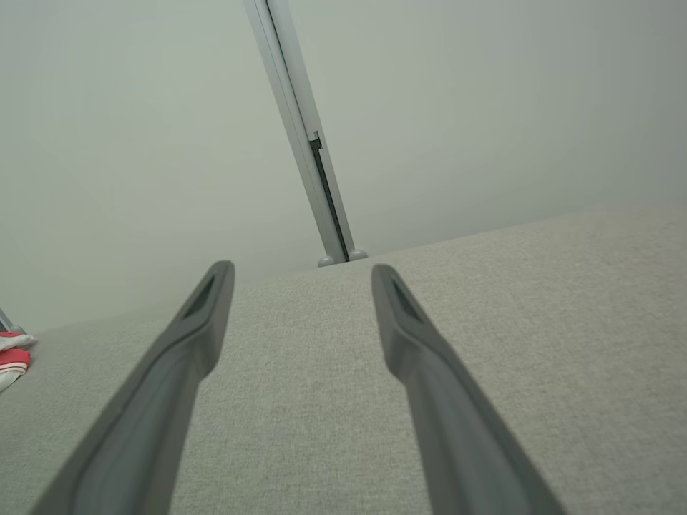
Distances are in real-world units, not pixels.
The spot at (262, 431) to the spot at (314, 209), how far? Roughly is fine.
53 centimetres
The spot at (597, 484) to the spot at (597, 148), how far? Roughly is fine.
64 centimetres
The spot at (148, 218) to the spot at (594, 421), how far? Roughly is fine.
82 centimetres
